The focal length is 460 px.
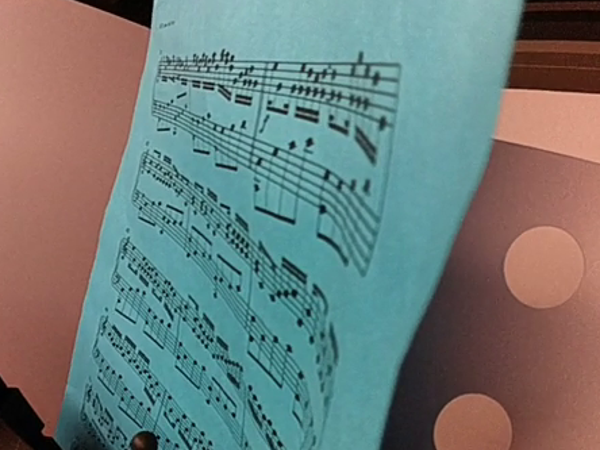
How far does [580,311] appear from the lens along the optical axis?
92 millimetres

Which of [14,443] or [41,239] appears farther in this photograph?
[41,239]

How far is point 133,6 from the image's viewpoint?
11.627 ft

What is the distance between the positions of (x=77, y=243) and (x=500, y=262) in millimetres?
645

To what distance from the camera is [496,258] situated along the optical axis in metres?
0.114

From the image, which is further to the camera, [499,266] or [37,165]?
[37,165]

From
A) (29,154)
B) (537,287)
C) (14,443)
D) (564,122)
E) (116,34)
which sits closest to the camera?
(537,287)

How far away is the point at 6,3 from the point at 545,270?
0.705 meters

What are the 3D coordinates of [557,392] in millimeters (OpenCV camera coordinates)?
(59, 37, 90)

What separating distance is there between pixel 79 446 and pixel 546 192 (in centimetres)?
21.4

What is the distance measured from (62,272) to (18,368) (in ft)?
0.539

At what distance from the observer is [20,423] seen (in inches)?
7.50

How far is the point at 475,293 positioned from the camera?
0.116 m

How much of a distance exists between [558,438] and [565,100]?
0.508m

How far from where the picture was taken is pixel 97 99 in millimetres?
627

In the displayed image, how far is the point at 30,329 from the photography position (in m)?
0.596

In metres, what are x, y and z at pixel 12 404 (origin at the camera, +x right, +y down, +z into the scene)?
(-0.144, 0.088, 0.189)

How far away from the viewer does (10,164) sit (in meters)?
0.550

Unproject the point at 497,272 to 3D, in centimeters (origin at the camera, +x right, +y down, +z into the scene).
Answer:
(5.1, 1.2, 11.3)

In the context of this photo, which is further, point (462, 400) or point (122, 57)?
point (122, 57)

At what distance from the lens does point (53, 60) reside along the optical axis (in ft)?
1.881

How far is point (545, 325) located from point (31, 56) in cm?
68.1

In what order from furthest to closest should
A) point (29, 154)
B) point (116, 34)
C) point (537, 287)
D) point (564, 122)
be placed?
point (116, 34)
point (29, 154)
point (564, 122)
point (537, 287)
